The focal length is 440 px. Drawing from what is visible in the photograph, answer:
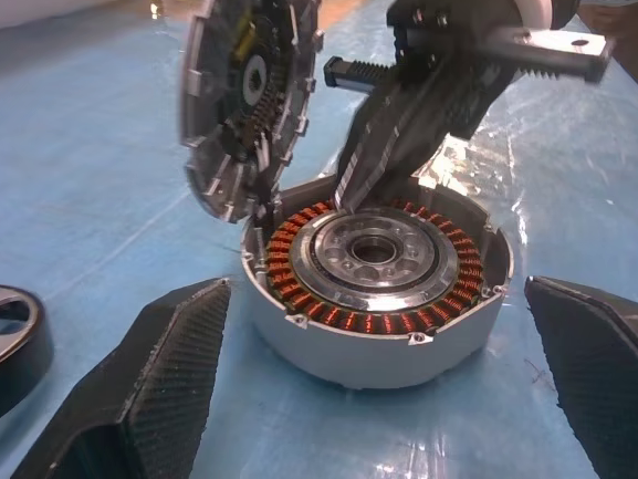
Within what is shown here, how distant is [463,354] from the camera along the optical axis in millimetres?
134

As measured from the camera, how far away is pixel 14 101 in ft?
1.091

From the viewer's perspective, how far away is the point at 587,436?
77 millimetres

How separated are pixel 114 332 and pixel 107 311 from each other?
0.039 ft

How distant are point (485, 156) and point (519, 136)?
0.045 m

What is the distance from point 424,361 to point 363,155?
7.4 centimetres

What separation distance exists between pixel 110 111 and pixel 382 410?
29.5 centimetres

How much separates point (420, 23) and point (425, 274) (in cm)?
8.9

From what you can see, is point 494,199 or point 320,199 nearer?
point 320,199

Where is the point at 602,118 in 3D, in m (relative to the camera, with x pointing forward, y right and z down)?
(0.324, 0.217, -0.093)

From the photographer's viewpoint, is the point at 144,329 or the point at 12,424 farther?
the point at 12,424

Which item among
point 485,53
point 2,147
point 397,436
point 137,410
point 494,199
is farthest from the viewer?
point 2,147

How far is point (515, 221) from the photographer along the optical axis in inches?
8.30

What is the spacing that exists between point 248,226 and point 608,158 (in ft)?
0.805

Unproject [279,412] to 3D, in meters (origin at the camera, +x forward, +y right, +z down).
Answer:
(0.128, -0.012, 0.052)

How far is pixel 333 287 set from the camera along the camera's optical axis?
13.8cm

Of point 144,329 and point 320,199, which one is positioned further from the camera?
point 320,199

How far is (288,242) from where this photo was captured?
0.158 meters

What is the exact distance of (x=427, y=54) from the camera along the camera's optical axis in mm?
159

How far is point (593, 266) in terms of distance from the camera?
0.602 ft

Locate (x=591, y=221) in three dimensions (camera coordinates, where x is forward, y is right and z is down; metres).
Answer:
(0.211, 0.137, -0.009)

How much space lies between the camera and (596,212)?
21.8cm

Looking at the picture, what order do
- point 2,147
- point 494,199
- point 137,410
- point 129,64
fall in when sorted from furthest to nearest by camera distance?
point 129,64 > point 2,147 > point 494,199 > point 137,410
